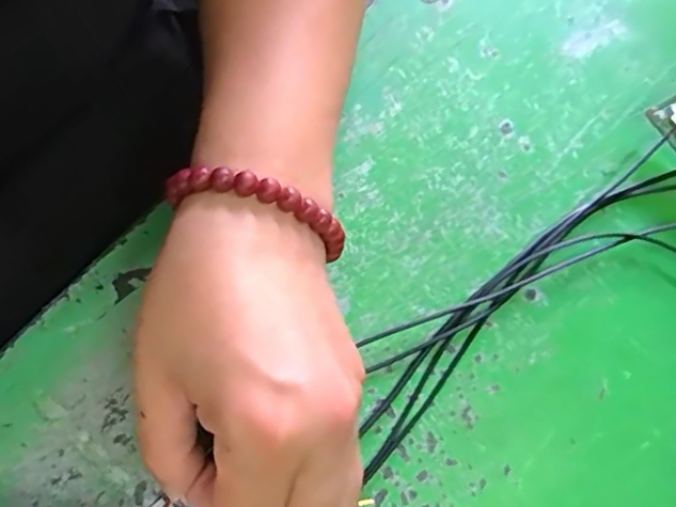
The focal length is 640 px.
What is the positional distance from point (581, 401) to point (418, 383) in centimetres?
6.3

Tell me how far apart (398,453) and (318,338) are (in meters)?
0.075

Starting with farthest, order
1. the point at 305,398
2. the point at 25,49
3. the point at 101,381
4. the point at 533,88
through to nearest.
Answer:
the point at 533,88 > the point at 25,49 > the point at 101,381 > the point at 305,398

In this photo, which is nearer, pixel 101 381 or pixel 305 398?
pixel 305 398

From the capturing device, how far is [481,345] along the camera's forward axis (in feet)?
0.871

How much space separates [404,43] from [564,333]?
0.492 feet

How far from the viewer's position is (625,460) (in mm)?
260

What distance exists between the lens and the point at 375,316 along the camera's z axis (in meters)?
0.265

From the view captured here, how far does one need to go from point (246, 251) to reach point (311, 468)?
0.068m

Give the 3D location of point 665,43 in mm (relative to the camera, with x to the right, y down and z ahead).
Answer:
(148, -96, 335)

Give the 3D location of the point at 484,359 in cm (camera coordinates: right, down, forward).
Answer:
(5.5, 4.2, 26.4)

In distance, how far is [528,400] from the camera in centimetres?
26.3

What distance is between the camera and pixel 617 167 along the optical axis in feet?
0.990

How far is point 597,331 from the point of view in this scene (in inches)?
10.85

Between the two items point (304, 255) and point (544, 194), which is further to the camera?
point (544, 194)

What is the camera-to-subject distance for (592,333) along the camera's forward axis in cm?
27.5

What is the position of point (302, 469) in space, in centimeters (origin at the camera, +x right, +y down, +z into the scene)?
(-1.1, 6.4, 18.7)

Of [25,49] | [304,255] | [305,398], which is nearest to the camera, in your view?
[305,398]

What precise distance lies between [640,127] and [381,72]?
0.113m

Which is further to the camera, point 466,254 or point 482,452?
point 466,254

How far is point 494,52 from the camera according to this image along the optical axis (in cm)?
31.9

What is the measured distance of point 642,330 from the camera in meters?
0.279
